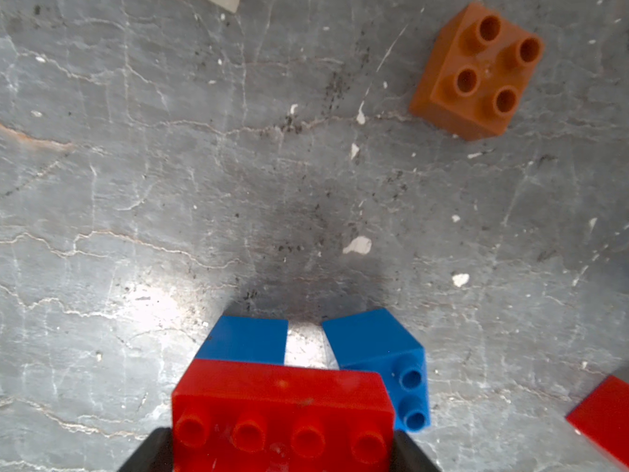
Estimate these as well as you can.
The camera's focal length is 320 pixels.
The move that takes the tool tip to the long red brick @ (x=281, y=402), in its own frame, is 0.1cm left, 2.0cm up and 0.3cm back.
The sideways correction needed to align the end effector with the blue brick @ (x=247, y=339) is 1.5cm left.
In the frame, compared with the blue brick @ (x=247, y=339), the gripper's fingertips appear lower.
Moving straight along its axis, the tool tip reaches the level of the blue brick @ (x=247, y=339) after 3.8cm.
